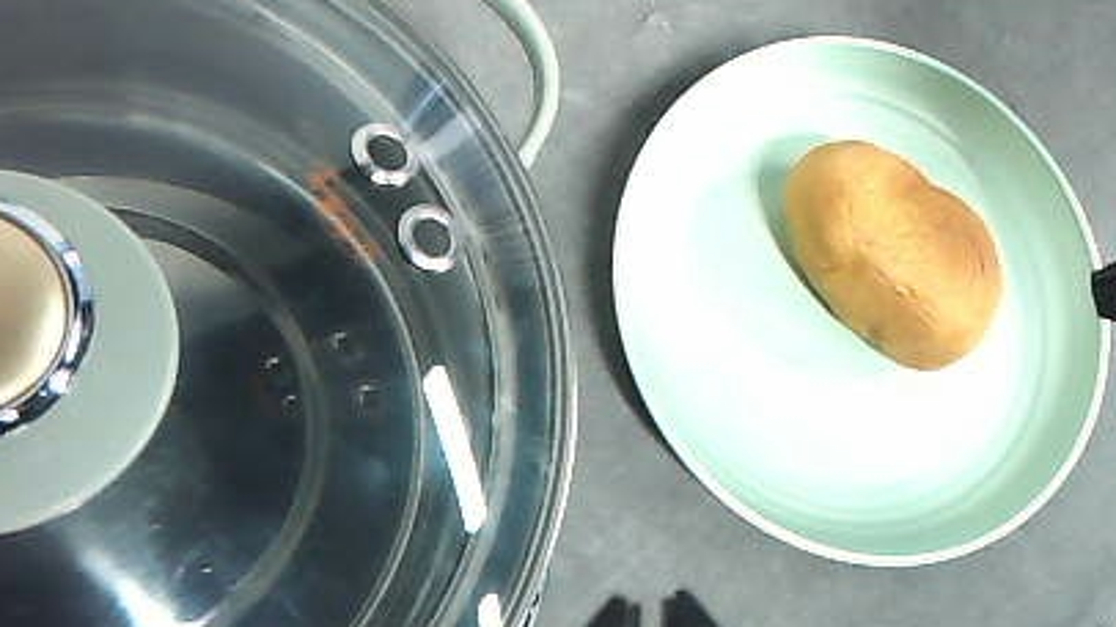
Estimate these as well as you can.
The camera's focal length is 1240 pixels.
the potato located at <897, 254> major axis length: 9.2cm
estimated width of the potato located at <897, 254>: 6.0cm
